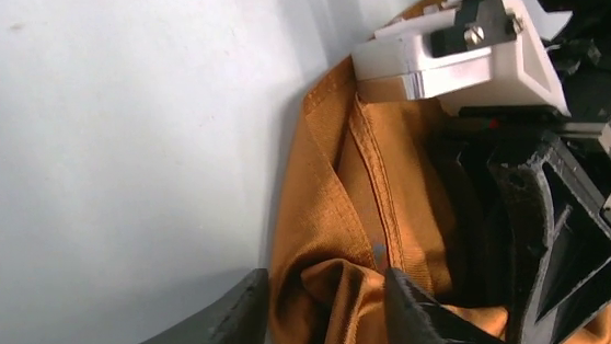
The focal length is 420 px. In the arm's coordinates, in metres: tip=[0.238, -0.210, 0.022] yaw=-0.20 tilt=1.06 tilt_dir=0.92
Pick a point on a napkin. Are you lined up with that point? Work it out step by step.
Napkin: at (342, 334)
Spot straight below the gripper: (316, 276)
Error right in the image ≈ 0.006 m
Error up in the image ≈ -0.019 m
Image right, in the arm's axes = (cos(yaw), sin(yaw)) = (cos(-0.20), sin(-0.20)) = (0.980, -0.199)
Image up, in the arm's axes = (-sin(yaw), cos(yaw)) = (0.199, 0.980)
Move = error right * image right + error up * image up = 0.006 * (0.980, -0.199) + (-0.019) * (0.199, 0.980) = (0.002, -0.020) m
New position = tip + move = (0.238, -0.210) + (0.002, -0.020) = (0.240, -0.230) m
Length of the move = sqrt(0.002^2 + (-0.020)^2) = 0.02010 m
Lined up (within 0.02 m)? 0.02010 >= 0.02, so no
